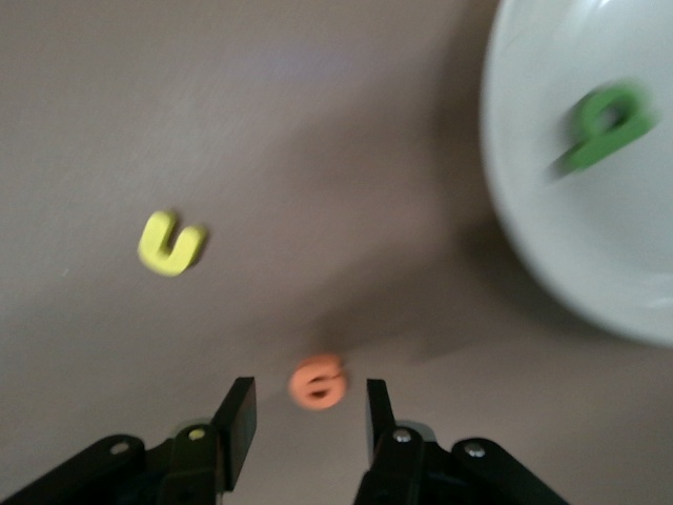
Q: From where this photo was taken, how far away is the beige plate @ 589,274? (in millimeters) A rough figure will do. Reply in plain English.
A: 168mm, roughly.
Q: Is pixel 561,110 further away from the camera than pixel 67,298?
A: no
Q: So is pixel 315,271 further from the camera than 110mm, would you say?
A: yes
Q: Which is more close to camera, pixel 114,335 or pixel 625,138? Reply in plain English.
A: Pixel 625,138, by the look of it.
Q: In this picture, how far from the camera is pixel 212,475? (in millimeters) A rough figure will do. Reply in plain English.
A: 93mm from the camera.
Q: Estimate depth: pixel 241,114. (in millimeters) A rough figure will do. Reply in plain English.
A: Approximately 168mm.
